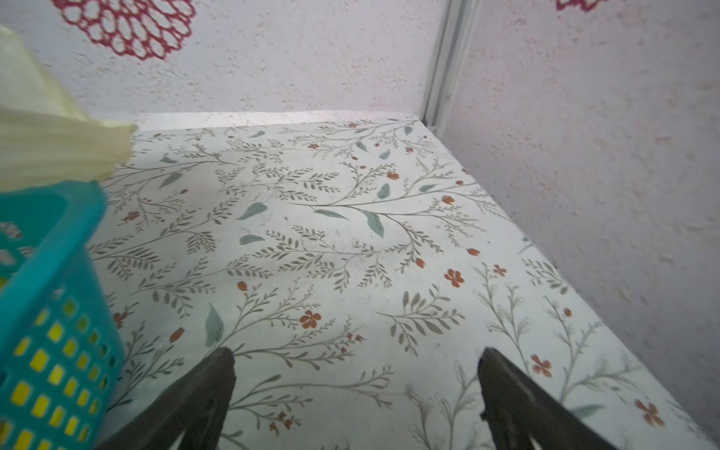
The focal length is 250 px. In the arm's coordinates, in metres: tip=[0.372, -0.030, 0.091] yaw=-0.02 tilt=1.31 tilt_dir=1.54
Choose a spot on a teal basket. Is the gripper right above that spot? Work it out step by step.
Teal basket: pixel (61, 344)
Spot straight below the gripper: (351, 420)
Gap right in the picture ≈ -0.122 m
Gap up in the picture ≈ 0.011 m
Picture right, in the arm's axes = (cos(yaw), sin(yaw)) = (cos(-0.02), sin(-0.02)) = (1.000, -0.020)
Picture up, in the arm's axes = (-sin(yaw), cos(yaw)) = (0.020, 1.000)
Move = gap right × picture right + gap up × picture up = -0.122 × (1.000, -0.020) + 0.011 × (0.020, 1.000) = (-0.122, 0.013) m
Goal = tip + move = (0.372, -0.030) + (-0.122, 0.013) = (0.250, -0.017) m
Length of the move = √((-0.122)² + 0.013²) = 0.123 m
Lined up (within 0.02 m)? 0.123 ≥ 0.02, so no
